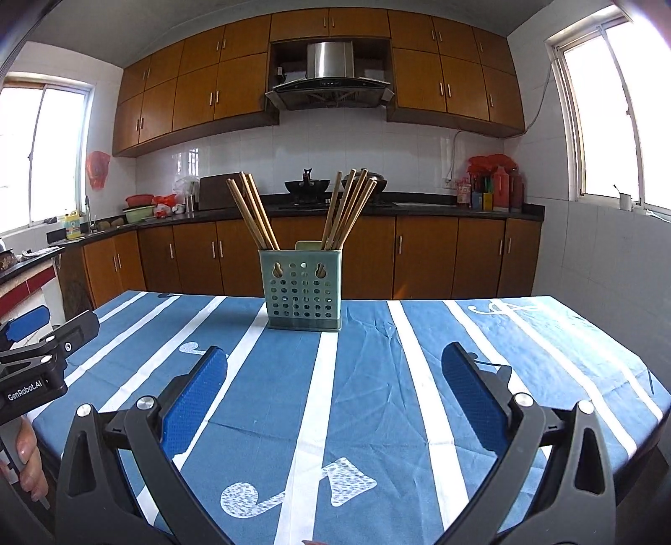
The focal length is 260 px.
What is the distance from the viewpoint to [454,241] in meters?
1.52

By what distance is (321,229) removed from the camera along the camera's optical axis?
5.010 ft

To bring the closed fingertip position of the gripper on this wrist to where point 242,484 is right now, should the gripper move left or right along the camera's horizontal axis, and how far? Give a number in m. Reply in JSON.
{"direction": "left", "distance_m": 0.083}

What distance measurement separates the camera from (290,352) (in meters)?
0.37

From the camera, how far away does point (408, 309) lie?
1.691 feet

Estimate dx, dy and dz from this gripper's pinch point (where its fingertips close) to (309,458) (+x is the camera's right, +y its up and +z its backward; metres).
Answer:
(-0.026, -0.138, -0.068)

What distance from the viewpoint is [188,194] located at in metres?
1.94

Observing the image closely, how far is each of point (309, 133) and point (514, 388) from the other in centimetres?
210.6

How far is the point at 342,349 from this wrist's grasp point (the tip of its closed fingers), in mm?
264

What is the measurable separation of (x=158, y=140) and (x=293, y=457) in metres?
2.41

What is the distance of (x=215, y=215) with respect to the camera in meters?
1.53

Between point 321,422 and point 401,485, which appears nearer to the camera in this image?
point 401,485

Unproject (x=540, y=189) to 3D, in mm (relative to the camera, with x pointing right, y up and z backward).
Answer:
(1535, 620, -1410)

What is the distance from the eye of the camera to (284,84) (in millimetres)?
1358

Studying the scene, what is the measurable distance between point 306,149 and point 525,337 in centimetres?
198.4

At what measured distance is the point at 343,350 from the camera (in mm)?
378

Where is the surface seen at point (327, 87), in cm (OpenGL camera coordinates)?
(-5.4, 121.1, -138.9)

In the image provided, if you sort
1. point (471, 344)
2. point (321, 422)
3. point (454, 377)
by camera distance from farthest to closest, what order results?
1. point (471, 344)
2. point (321, 422)
3. point (454, 377)

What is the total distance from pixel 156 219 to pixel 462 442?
7.400 ft

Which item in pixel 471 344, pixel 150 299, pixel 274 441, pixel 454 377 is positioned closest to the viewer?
pixel 454 377

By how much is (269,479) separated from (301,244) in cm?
36.4

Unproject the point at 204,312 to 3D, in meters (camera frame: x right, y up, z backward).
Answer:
(-0.275, -0.083, -0.489)

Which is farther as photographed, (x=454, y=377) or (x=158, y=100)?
(x=158, y=100)

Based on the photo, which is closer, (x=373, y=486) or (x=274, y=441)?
(x=373, y=486)

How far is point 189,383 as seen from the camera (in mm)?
81

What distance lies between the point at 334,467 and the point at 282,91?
6.160ft

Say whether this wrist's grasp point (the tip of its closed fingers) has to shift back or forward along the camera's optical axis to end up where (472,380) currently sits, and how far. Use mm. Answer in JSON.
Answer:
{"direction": "back", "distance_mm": 47}
